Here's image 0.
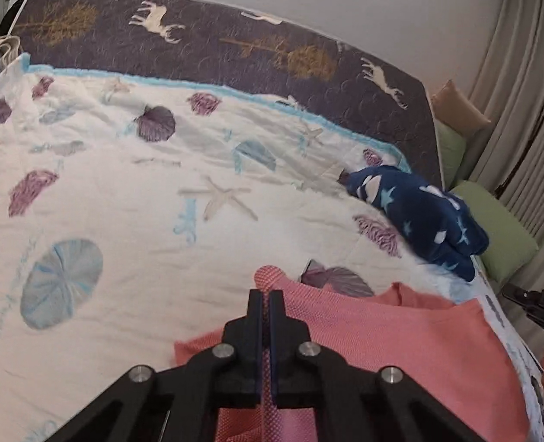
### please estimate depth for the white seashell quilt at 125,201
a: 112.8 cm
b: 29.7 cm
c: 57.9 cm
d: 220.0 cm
b

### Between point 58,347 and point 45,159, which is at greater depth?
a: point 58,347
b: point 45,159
b

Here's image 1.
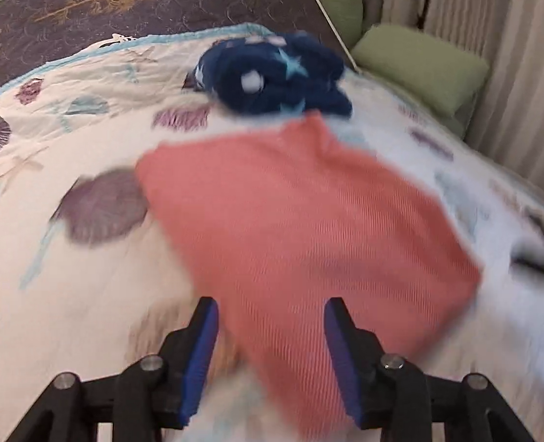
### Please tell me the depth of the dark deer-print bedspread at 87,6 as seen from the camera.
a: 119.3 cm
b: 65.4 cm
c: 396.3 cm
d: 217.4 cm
b

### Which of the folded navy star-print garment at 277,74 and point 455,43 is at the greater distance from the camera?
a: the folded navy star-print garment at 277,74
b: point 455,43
b

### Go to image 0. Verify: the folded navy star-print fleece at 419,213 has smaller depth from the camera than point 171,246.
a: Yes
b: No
b

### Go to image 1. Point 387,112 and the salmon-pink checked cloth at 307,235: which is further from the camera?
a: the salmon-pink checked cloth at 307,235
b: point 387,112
b

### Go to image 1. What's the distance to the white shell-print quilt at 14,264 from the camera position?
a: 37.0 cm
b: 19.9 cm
b

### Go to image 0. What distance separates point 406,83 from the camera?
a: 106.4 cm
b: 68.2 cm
a

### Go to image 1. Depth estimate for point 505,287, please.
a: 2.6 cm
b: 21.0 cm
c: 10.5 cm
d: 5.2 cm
b

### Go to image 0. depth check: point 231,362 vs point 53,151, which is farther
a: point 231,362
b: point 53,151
b

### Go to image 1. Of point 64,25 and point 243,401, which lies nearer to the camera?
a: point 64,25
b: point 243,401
b

